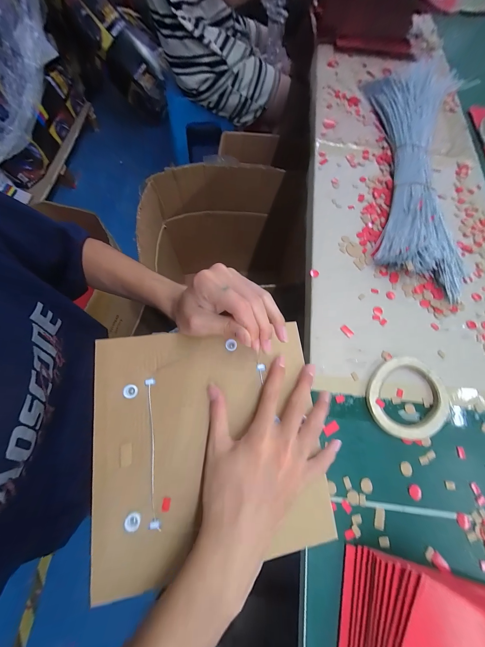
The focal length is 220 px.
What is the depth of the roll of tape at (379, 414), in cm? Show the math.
Endpoints: (365, 398), (449, 398)
True size: about 11.0 cm
Size in the image = 449 - 365 = 84 px
Distance from the camera = focal length * true size / size in the image = 220 * 11.0 / 84 = 28.8 cm
